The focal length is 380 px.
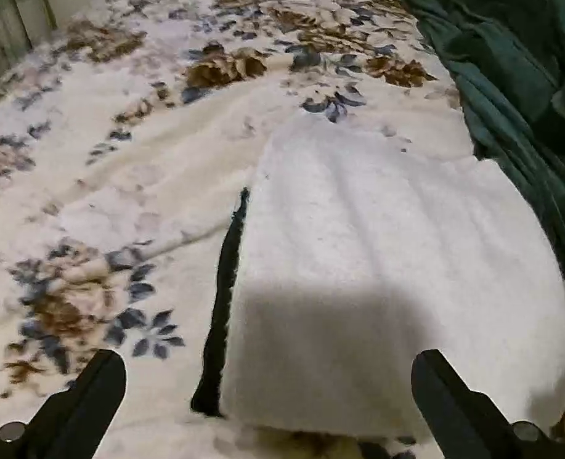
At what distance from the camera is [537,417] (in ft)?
0.63

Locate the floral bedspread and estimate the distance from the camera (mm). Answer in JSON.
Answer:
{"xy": [66, 209], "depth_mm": 416}

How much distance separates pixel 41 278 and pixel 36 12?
59.33 inches

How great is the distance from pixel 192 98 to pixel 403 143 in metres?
0.31

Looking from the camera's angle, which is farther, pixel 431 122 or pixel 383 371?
pixel 431 122

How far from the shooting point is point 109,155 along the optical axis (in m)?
0.47

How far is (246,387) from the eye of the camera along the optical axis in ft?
0.70

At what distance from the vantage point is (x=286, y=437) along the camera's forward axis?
286 mm

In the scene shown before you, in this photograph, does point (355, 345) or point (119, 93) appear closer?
point (355, 345)

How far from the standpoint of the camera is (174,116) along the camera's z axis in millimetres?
503

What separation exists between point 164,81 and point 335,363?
529mm

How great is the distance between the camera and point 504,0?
0.56 metres

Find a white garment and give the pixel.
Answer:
(386, 282)

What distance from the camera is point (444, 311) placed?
22.5 cm

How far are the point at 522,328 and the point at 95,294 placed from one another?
1.269 feet

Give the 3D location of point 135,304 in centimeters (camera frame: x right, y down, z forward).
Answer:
(-14.6, 7.4, 35.2)

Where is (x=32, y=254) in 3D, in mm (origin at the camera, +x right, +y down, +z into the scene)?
(-294, 27, 374)

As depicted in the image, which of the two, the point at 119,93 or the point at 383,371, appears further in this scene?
the point at 119,93

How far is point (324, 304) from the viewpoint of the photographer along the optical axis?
0.719ft
